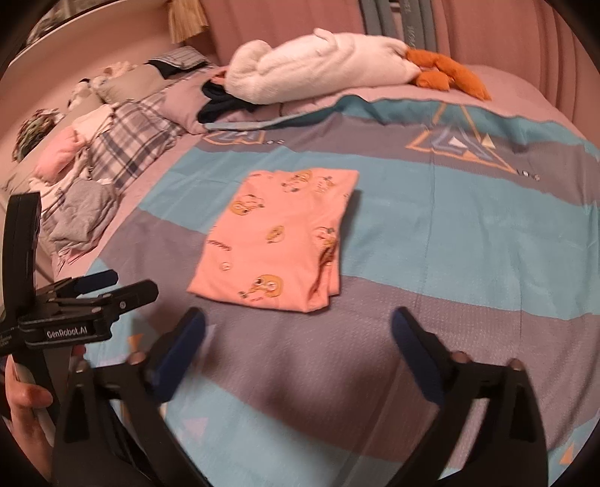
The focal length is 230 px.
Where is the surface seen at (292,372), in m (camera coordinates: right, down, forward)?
(-0.009, 0.115, 0.183)

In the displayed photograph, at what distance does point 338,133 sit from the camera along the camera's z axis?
18.08 inches

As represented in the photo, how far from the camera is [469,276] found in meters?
0.20

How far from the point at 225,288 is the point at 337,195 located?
0.16 metres

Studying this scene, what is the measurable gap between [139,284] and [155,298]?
0.02 metres

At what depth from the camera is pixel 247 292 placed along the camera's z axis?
229 mm

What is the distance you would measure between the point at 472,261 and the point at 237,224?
29.2 centimetres

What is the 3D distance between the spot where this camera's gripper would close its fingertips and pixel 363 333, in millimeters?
95

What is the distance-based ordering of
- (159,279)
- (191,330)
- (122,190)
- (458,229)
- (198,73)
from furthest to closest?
(198,73) → (122,190) → (159,279) → (458,229) → (191,330)

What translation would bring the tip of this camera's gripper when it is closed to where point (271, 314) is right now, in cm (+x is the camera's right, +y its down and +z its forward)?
(-3.3, 3.5, 9.7)

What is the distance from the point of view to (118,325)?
0.25 m

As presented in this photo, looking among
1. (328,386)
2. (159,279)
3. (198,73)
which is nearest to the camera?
(328,386)

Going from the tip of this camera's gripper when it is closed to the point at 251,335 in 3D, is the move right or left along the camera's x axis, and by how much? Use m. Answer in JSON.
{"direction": "left", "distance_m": 0.053}

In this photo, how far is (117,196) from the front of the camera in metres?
0.54

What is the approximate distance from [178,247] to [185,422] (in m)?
0.26

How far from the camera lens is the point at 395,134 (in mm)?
413

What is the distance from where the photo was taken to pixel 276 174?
1.166 feet

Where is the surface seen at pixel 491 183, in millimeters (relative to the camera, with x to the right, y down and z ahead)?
(309, -100, 270)

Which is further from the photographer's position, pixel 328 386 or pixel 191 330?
pixel 328 386

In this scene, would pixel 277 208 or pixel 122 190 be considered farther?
pixel 122 190

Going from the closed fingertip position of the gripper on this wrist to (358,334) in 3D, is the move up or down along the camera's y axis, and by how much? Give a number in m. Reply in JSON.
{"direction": "down", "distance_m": 0.046}

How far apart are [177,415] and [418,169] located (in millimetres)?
469

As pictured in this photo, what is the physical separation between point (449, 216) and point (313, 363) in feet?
0.79

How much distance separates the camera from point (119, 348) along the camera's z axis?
0.731 ft

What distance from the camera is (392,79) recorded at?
457mm

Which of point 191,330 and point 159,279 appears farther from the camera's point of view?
point 159,279

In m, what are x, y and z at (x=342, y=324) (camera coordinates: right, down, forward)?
(0.037, 0.075, 0.204)
